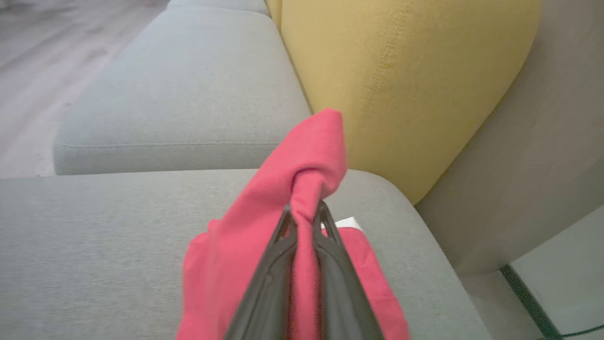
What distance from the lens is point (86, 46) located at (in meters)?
1.488

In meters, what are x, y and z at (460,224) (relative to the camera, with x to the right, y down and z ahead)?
(0.401, 0.090, 0.580)

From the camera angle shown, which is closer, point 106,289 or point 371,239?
point 106,289

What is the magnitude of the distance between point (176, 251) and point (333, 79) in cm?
44.4

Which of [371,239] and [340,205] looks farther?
[340,205]

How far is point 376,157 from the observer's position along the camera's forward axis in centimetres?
48.9

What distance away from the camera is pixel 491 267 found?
2.263 feet

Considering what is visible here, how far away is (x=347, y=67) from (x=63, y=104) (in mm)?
1338

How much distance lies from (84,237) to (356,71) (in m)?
0.459

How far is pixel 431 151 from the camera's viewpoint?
1.637ft

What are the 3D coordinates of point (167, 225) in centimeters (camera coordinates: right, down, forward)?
(-16.1, 4.5, 27.6)

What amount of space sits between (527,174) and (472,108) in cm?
17.2

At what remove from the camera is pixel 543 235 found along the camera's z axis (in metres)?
0.577

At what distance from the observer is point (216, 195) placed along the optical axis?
326 millimetres

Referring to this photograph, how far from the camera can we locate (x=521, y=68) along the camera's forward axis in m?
0.392

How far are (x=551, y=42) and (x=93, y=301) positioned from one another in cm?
73.7

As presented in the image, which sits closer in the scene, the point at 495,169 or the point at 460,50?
the point at 460,50

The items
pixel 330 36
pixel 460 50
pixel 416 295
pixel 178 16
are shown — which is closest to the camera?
pixel 416 295

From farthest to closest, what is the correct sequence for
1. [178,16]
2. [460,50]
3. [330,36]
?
1. [178,16]
2. [330,36]
3. [460,50]

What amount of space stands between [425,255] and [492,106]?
0.349 meters

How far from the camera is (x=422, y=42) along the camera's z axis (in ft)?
1.103

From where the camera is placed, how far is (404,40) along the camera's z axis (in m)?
0.340

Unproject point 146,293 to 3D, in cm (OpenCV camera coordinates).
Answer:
(-15.1, 10.2, 21.9)
